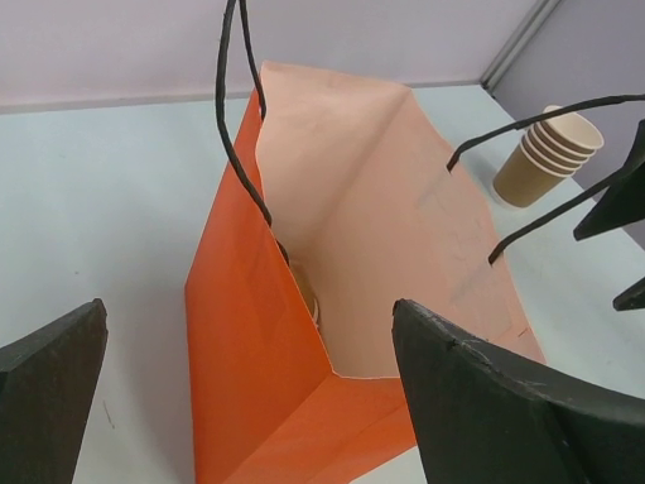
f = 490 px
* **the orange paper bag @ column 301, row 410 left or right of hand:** right
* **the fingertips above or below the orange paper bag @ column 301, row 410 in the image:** above
